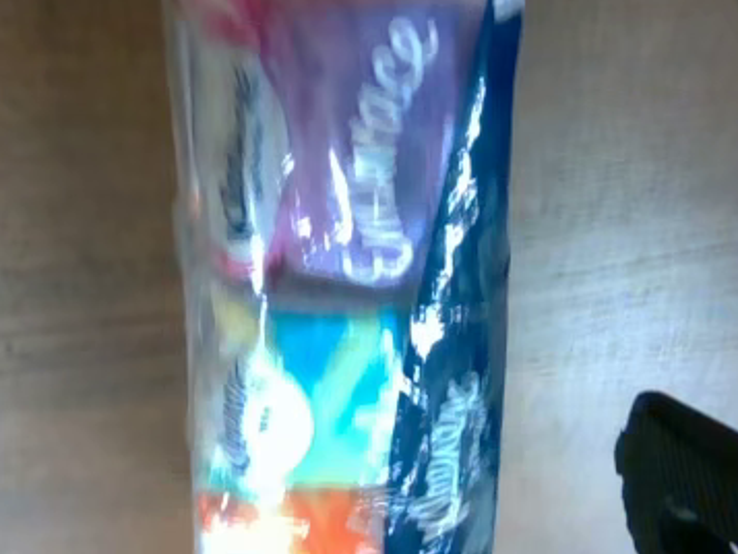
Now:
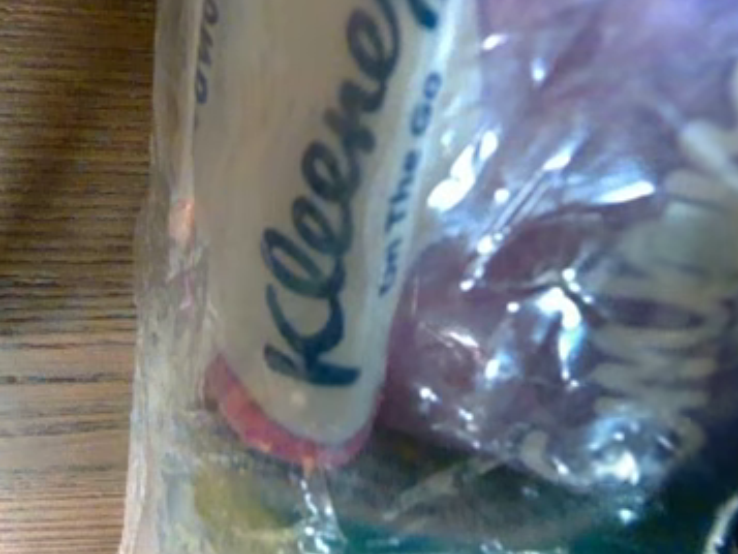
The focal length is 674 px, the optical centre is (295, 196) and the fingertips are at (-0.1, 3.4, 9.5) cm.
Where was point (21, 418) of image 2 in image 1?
[114, 348]
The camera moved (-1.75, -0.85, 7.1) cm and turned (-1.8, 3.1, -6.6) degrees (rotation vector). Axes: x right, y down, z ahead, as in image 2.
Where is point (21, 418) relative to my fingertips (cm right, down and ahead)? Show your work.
Match in image 1: (114, 348)
Lens distortion: small
Without the rotation = (114, 348) rotated by (1.8, -3.1, 6.6) degrees = (60, 304)
Shift in y = 304 - 418 = -114 px
Pixels from centre = 304 - 196 = 108 px
Depth = (focal length * move down - pixels from centre * move ahead) / shift = (674 * (-0.85) - 108 * 7.1) / (-114) = (-572.9 - 766.8) / (-114) = -1339.7 / (-114) = 11.8 cm
Right of the camera = (x - centre x) * depth / focal length = (21 - 295) * 11.8 / 674 = -4.8 cm
Down from the camera = (y - centre y) * depth / focal length = (418 - 196) * 11.8 / 674 = 3.9 cm
Offset = (right, down, depth) - fingertips = (-4.8, 3.9, 11.8) - (-0.1, 3.4, 9.5) = (-4.7, 0.5, 2.3) cm
Between the fingers? no
